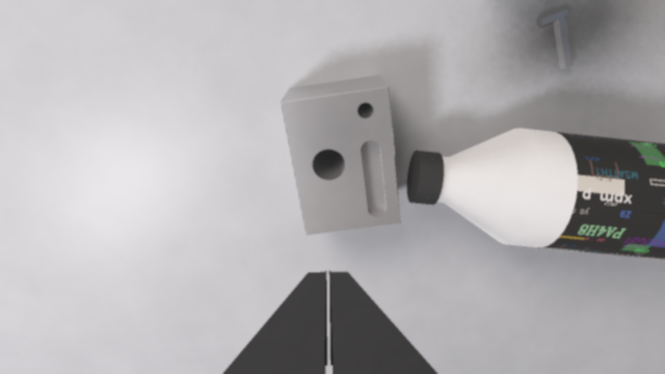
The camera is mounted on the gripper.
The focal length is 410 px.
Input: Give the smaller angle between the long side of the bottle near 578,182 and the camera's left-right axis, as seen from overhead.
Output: 6 deg
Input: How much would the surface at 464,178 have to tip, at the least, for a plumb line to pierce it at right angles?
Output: 39 deg
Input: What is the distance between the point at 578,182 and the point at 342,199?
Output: 11.9 cm
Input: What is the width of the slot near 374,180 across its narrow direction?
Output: 1.0 cm
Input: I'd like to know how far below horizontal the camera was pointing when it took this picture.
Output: 67 deg
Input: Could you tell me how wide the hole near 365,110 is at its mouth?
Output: 0.8 cm
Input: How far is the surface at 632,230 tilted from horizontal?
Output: 9 deg
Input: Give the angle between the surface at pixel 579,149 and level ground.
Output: 64 deg
